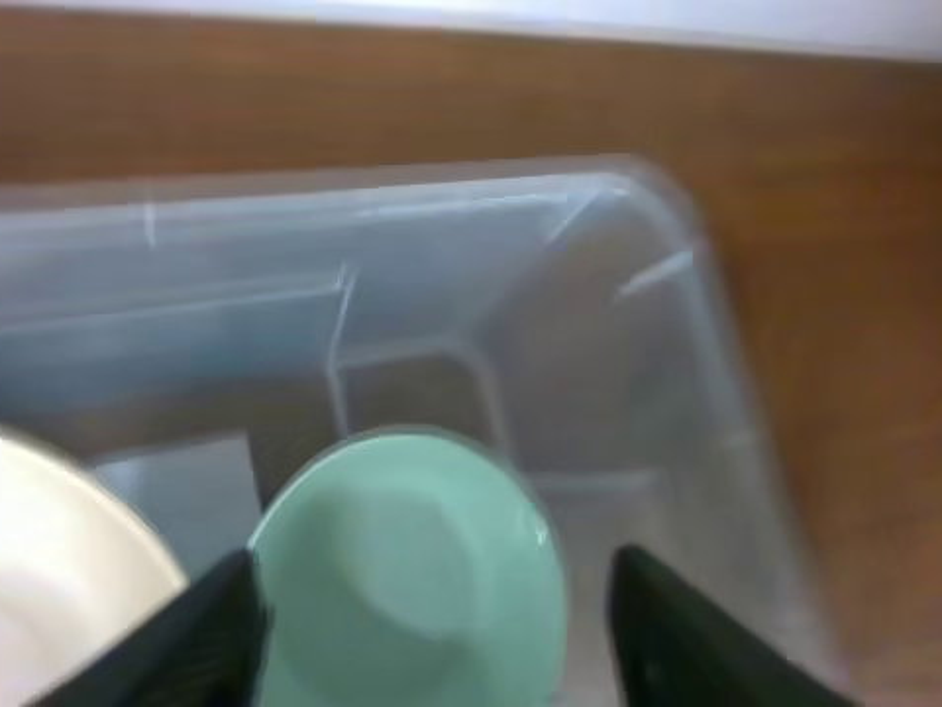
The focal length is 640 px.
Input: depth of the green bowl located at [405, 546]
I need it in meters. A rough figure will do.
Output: 0.25m.
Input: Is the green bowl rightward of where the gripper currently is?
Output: No.
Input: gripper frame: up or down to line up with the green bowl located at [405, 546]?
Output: Down.
